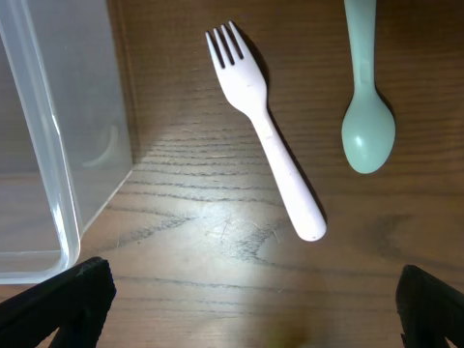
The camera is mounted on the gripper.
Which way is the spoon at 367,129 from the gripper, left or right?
Right.

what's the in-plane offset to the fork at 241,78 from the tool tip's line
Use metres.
0.006 m left, then 0.045 m up.

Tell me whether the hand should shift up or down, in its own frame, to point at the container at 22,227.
Down.

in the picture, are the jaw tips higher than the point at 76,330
Yes.

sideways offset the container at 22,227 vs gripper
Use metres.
0.176 m left.

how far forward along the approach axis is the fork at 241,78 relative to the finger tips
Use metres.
0.120 m.

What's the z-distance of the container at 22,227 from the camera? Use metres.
0.239 m.

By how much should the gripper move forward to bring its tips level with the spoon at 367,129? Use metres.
0.119 m.

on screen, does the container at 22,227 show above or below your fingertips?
Above.

